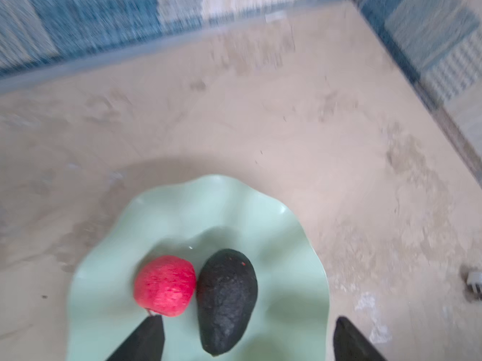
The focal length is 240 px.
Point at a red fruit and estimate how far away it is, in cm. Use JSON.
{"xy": [164, 285], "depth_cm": 21.9}
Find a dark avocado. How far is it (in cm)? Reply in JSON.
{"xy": [226, 298], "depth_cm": 22.4}
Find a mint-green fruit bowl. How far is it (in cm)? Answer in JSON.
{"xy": [270, 227], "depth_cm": 26.9}
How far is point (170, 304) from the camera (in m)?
0.22
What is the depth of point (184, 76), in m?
0.34
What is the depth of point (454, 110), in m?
0.47
